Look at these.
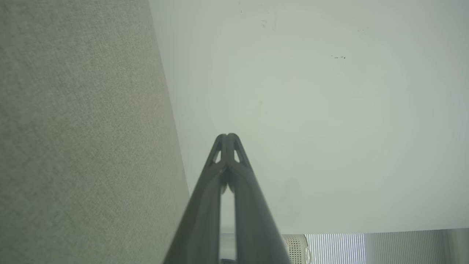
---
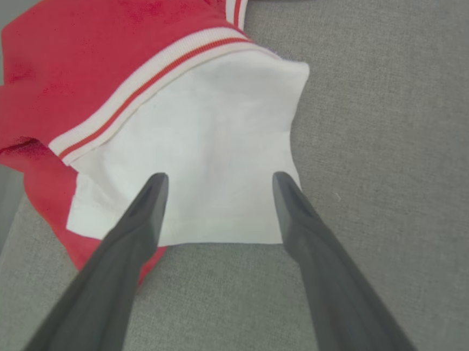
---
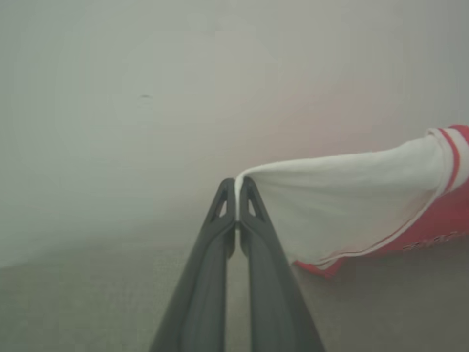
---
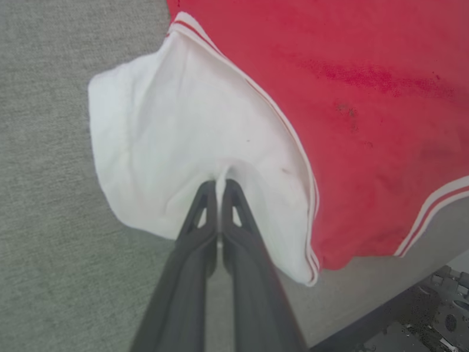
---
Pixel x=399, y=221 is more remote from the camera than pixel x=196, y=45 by 41 mm.
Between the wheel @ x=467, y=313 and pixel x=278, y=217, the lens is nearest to pixel x=278, y=217.
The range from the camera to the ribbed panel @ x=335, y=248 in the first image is 899 mm.
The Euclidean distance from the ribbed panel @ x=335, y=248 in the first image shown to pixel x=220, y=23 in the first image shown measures 1146 mm.
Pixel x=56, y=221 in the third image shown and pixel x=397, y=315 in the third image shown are 534 mm apart.
